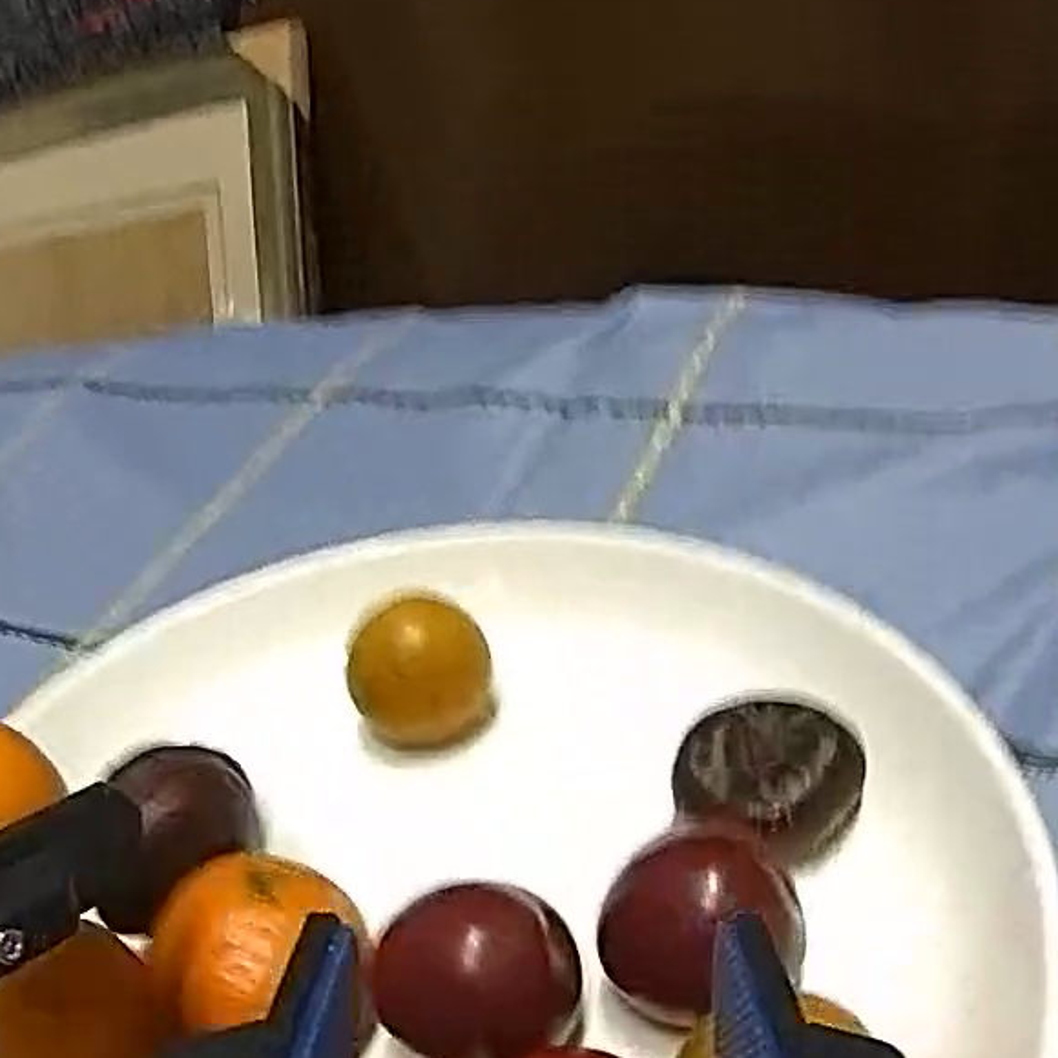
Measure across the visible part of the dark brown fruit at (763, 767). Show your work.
Real size ≈ 4.1 cm
Endpoints: (689, 730), (854, 813)
Size in the image = √((854 - 689)² + (813 - 730)²) = 185 px
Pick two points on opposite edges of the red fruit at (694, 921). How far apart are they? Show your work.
Real size ≈ 3.8 cm
Endpoints: (602, 968), (784, 876)
Size in the image = √((784 - 602)² + (968 - 876)²) = 204 px
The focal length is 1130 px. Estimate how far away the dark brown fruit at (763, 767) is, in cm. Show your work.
Distance = focal length · real size / size in the image = 1130 · 4.1 / 185 = 25.0 cm
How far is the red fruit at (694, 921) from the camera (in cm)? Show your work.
Distance = focal length · real size / size in the image = 1130 · 3.8 / 204 = 21.0 cm
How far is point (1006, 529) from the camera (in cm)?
33.4
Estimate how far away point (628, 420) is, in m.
0.419
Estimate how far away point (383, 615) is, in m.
0.279
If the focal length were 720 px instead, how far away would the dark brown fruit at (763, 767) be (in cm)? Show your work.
Distance = focal length · real size / size in the image = 720 · 4.1 / 185 = 16.0 cm
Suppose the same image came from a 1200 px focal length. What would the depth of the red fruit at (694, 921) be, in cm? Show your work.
Distance = focal length · real size / size in the image = 1200 · 3.8 / 204 = 22.4 cm
